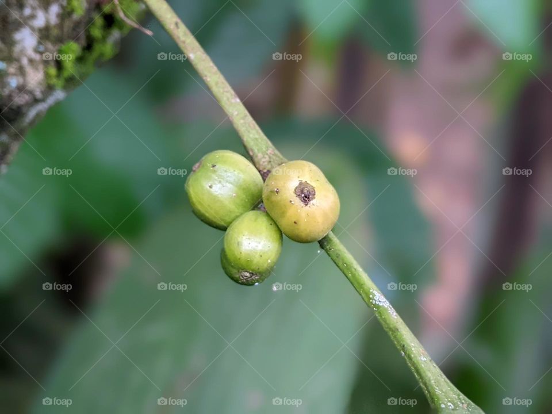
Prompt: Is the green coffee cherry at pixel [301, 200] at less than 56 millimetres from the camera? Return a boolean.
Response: False

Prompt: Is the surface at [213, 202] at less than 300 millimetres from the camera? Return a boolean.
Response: True

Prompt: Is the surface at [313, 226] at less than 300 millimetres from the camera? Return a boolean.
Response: True

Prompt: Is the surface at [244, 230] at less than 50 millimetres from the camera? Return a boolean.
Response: False

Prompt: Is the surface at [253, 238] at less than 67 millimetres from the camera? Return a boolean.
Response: False

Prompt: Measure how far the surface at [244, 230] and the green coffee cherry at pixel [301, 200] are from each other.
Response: About 1.1 centimetres, straight-line.

